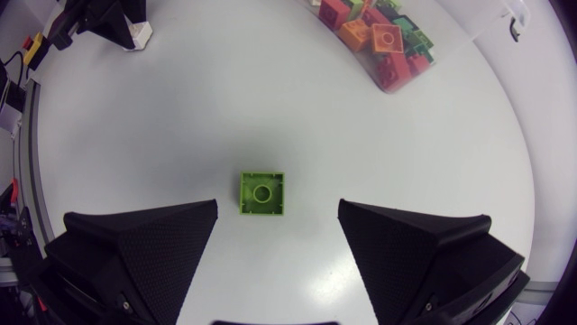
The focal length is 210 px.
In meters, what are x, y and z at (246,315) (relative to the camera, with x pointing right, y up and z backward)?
(-0.030, -0.145, -0.138)

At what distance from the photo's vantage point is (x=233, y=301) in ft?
0.461

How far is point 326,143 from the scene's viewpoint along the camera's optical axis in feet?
0.586

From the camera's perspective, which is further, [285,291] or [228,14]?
[228,14]

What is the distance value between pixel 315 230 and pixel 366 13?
0.663 ft

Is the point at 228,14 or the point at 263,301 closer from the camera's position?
the point at 263,301

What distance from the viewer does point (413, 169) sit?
0.590ft

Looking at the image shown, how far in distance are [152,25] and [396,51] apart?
29.5 centimetres

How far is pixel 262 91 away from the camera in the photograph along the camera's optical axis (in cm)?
18.5

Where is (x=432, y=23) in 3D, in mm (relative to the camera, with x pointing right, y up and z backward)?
(121, 103, -104)

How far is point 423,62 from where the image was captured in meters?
0.131

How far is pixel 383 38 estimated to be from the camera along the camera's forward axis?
0.493ft

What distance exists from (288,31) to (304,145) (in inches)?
5.38

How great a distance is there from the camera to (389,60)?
16.2cm

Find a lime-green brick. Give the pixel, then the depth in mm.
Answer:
[262,195], 151 mm

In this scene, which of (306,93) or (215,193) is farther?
(306,93)

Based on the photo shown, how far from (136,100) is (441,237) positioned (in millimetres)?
250

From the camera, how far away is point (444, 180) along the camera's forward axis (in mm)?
181
